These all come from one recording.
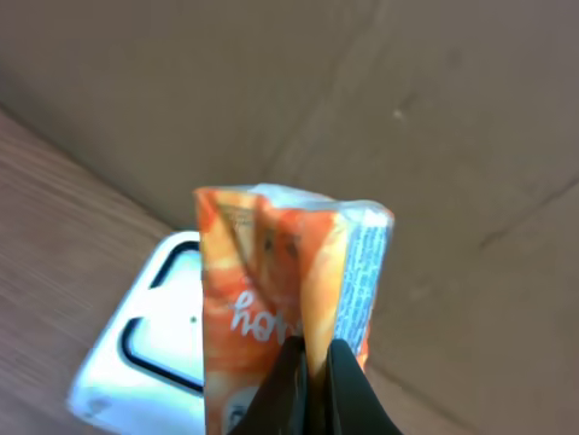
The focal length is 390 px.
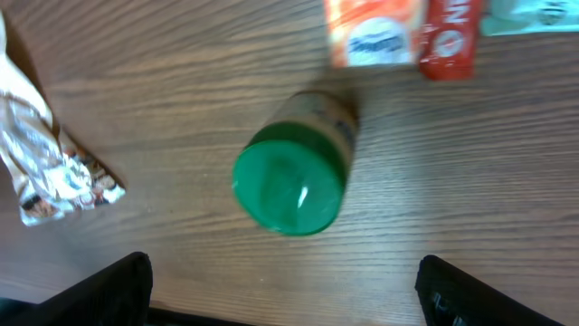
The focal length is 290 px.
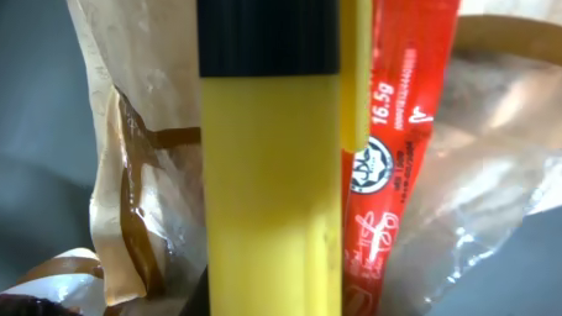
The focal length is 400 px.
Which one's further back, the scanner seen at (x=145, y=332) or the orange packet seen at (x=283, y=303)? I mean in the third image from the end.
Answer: The farther one is the scanner.
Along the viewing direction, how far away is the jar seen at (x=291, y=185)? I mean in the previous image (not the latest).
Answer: Approximately 147 millimeters.
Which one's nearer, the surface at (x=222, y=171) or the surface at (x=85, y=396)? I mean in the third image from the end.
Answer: It looks like the surface at (x=85, y=396) is nearer.
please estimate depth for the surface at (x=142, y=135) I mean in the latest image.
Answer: 99 millimeters or so.
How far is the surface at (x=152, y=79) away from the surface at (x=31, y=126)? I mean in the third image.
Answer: I get 40 millimeters.
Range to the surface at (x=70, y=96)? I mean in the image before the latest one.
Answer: Roughly 296 millimeters from the viewpoint.
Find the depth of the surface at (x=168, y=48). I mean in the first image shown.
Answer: 261 millimeters from the camera.
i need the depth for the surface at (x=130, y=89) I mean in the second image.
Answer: Looks like 268 millimeters.
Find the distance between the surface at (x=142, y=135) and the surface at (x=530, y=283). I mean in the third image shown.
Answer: It's about 129 millimeters.
